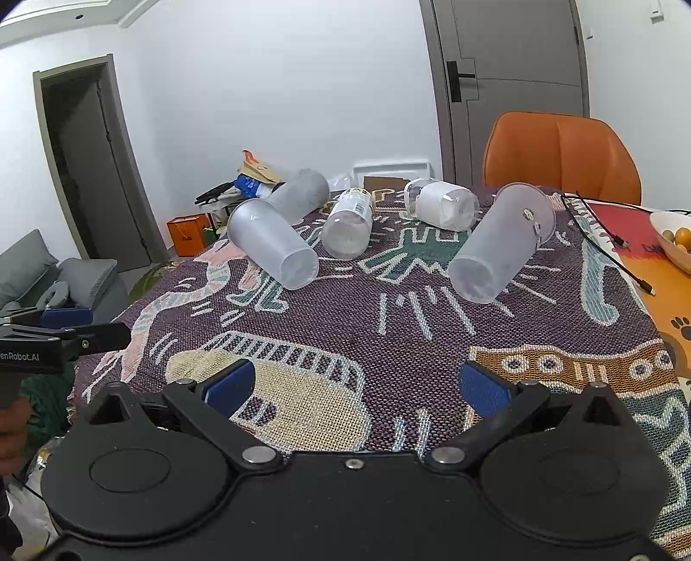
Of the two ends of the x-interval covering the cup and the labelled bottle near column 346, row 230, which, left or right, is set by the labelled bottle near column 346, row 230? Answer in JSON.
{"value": "left"}
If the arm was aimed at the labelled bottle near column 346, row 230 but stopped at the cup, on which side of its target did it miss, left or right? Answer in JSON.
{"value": "right"}
